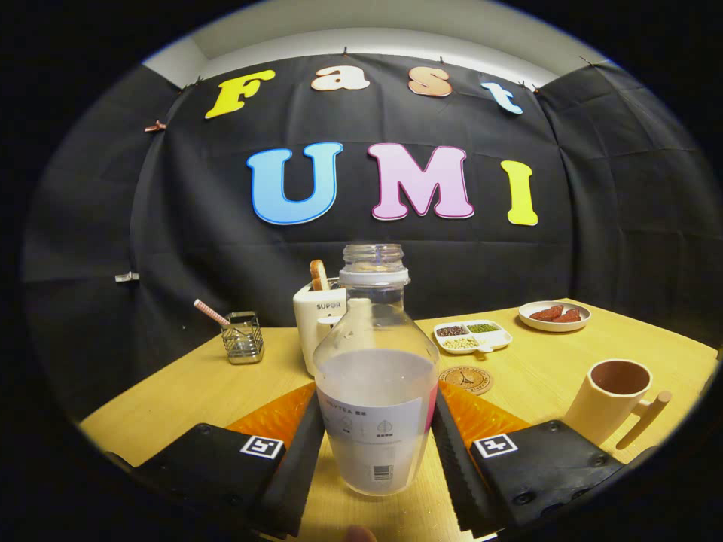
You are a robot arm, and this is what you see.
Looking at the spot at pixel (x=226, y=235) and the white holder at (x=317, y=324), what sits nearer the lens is the white holder at (x=317, y=324).
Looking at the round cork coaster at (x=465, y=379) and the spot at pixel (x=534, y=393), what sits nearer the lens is the spot at pixel (x=534, y=393).
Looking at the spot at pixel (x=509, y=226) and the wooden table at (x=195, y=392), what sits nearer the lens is the wooden table at (x=195, y=392).
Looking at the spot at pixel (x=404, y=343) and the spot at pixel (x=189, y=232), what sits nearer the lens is the spot at pixel (x=404, y=343).
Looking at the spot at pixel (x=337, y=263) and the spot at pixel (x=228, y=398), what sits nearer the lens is the spot at pixel (x=228, y=398).
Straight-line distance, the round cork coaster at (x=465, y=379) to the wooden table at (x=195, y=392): 44.3 cm.
